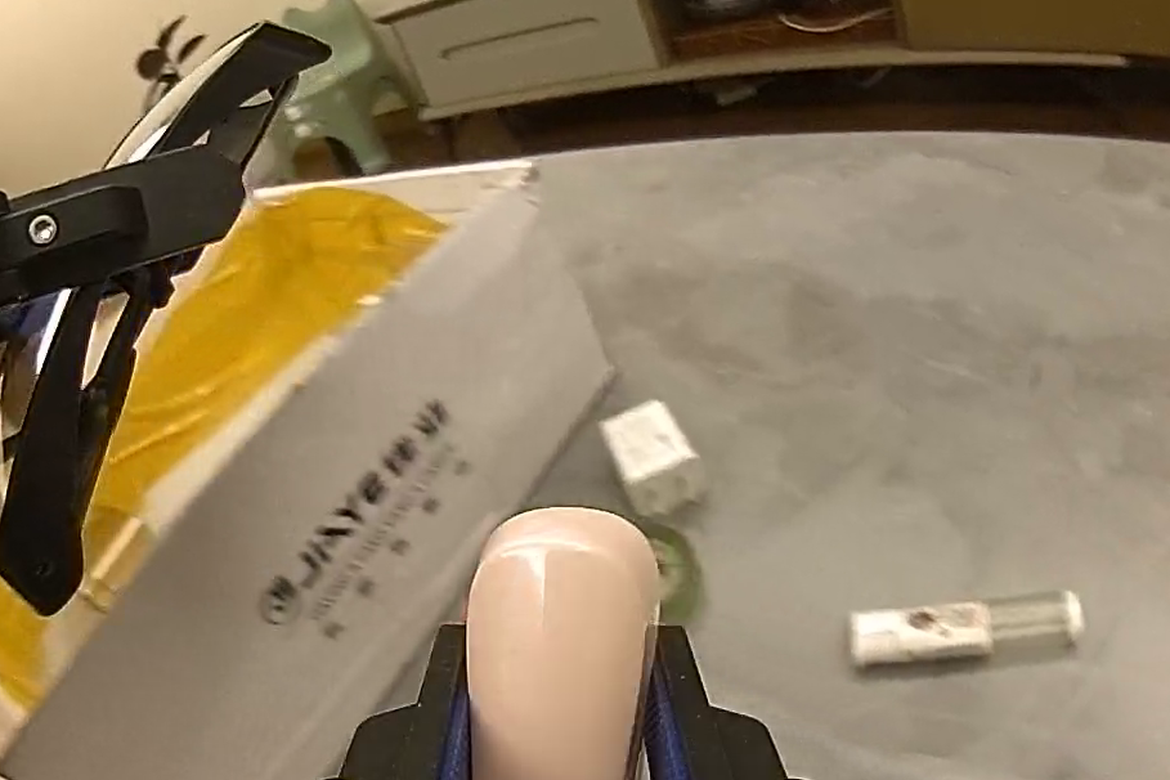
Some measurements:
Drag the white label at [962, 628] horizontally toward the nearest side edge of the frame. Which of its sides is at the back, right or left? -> Left.
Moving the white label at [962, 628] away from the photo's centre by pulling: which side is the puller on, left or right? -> Right.
